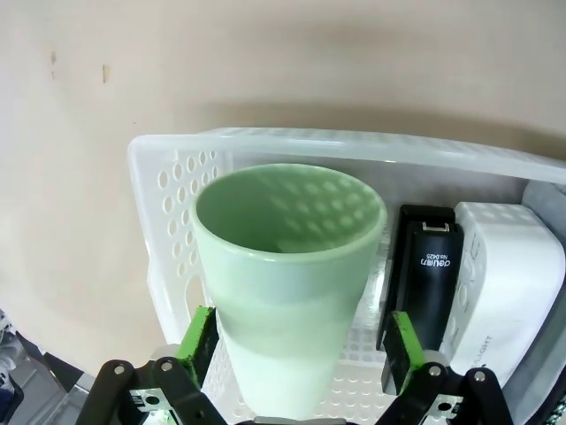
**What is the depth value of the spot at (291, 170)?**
13.8 centimetres.

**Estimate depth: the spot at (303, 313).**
11.7 centimetres.

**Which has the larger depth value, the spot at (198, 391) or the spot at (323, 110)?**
The spot at (323, 110).

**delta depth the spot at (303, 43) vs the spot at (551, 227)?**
3.4 centimetres.

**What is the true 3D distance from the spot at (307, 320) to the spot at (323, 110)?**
11.3 centimetres.

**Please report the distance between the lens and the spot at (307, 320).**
12.0 centimetres.

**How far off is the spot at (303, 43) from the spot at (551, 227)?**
16.3 centimetres.

